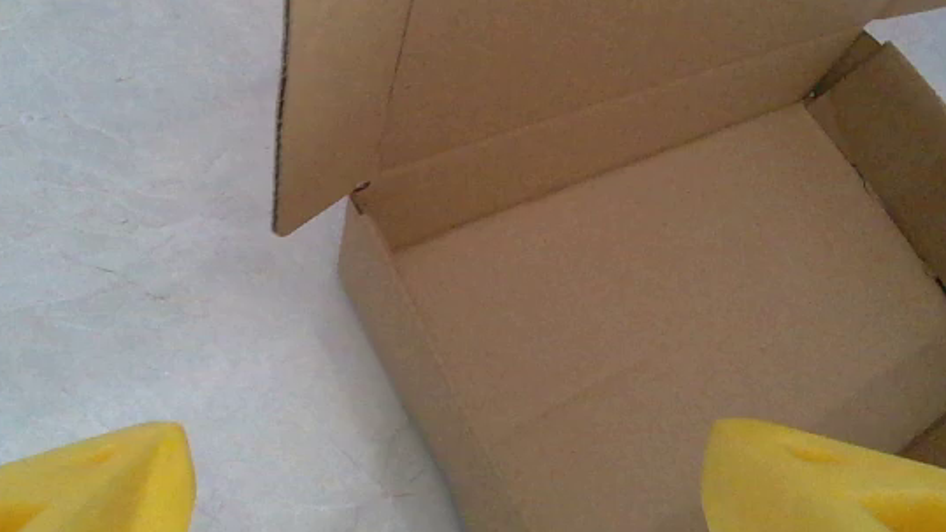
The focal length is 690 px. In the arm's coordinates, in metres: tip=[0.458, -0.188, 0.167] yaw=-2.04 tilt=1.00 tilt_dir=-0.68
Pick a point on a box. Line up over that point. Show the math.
Box: pixel (659, 202)
Spot straight below the gripper: (303, 526)
Gap right in the image ≈ 0.146 m
Gap up in the image ≈ 0.134 m
Image right, in the arm's axes = (cos(yaw), sin(yaw)) = (cos(-2.04), sin(-2.04)) = (-0.452, -0.892)
Image up, in the arm's axes = (-sin(yaw), cos(yaw)) = (0.892, -0.452)
Move = gap right × image right + gap up × image up = 0.146 × (-0.452, -0.892) + 0.134 × (0.892, -0.452) = (0.054, -0.191) m
Goal = tip + move = (0.458, -0.188) + (0.054, -0.191) = (0.512, -0.379) m
Distance to move = √(0.054² + (-0.191)²) = 0.198 m
Already lined up (within 0.02 m)? 0.198 ≥ 0.02, so no
